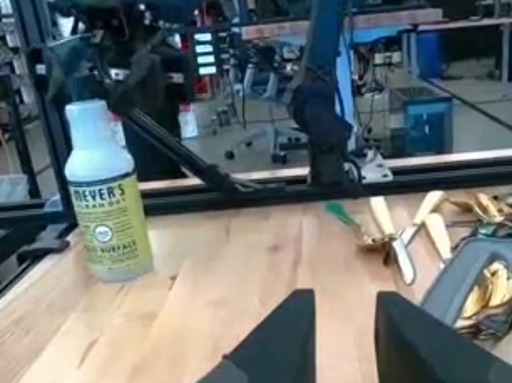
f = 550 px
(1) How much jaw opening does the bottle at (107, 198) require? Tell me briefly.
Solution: The span of the bottle at (107, 198) from edge to edge is 6.7 centimetres.
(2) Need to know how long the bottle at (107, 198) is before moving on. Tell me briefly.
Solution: Tip to tip, the bottle at (107, 198) measures about 18.5 centimetres.
